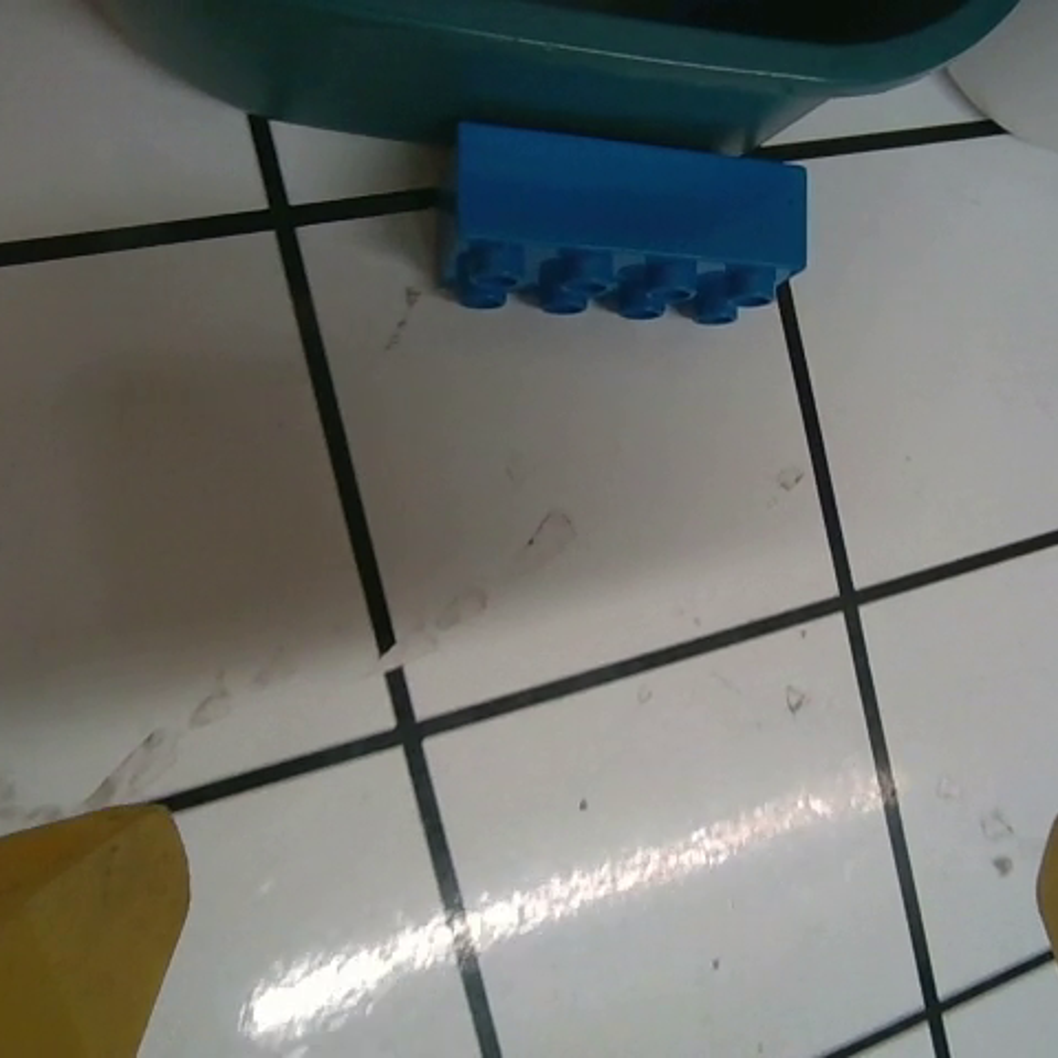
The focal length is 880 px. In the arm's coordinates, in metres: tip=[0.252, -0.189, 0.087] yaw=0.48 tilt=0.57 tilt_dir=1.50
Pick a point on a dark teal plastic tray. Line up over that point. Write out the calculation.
Dark teal plastic tray: pixel (380, 67)
Going straight down, the gripper lands at: (477, 715)
Error right in the image ≈ -0.022 m
Error up in the image ≈ 0.102 m
Image right, in the arm's axes = (cos(yaw), sin(yaw)) = (cos(0.48), sin(0.48)) = (0.887, 0.462)
Image up, in the arm's axes = (-sin(yaw), cos(yaw)) = (-0.462, 0.887)
Move = error right × image right + error up × image up = -0.022 × (0.887, 0.462) + 0.102 × (-0.462, 0.887) = (-0.067, 0.080) m
Target = tip + move = (0.252, -0.189) + (-0.067, 0.080) = (0.185, -0.109) m
Distance to move = √((-0.067)² + 0.080²) = 0.104 m
Lined up already (within 0.02 m)? 0.104 ≥ 0.02, so no
